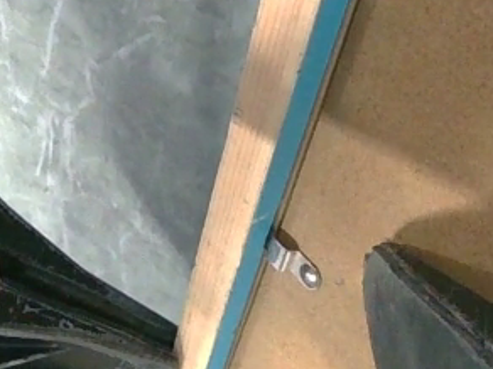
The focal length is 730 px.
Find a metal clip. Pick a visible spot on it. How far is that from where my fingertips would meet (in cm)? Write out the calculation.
Where the fingertips would meet: at (180, 255), depth ≈ 14.9 cm
Metal clip: at (287, 260), depth ≈ 17.8 cm
Forward = object depth - fingertip depth = 17.8 - 14.9 = 2.9 cm
Right of the fingertips ≈ 2.5 cm
Down from the fingertips ≈ 0.5 cm
Straight-line distance = sqrt(forward^2 + right^2 + down^2) = sqrt(2.9^2 + 2.5^2 + 0.5^2) = 3.9 cm
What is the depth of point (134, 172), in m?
0.25
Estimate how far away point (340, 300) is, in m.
0.17
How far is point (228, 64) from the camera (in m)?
0.19
